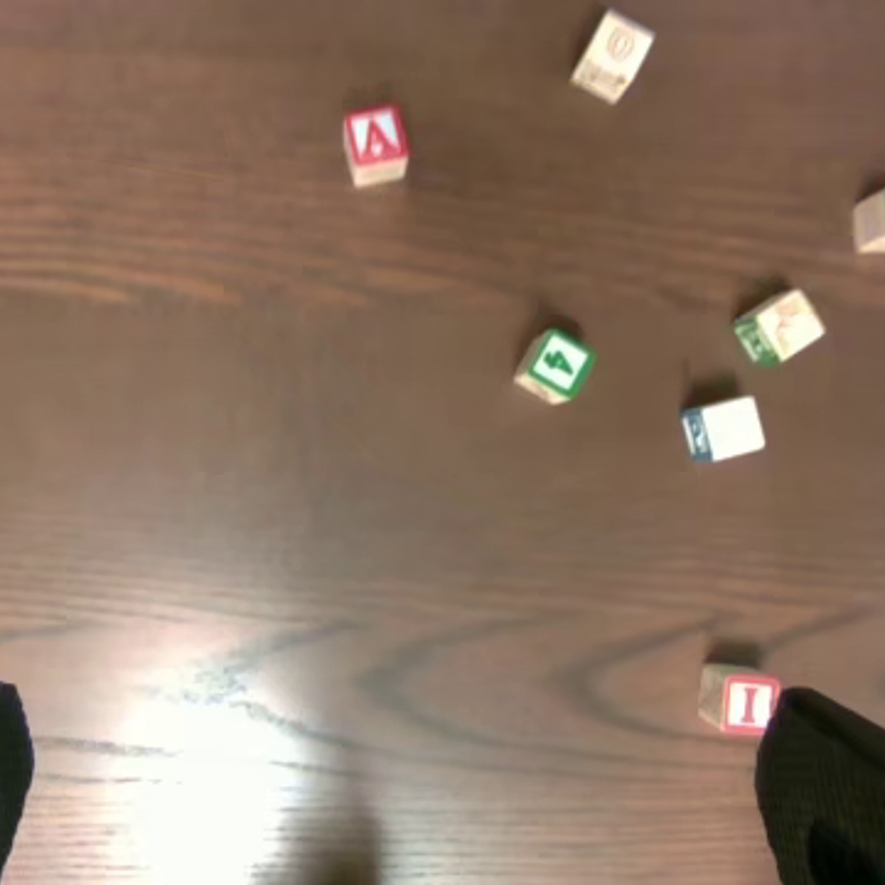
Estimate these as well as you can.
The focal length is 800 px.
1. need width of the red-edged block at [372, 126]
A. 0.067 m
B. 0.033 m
B
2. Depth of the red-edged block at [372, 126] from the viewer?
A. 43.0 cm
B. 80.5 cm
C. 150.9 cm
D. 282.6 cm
A
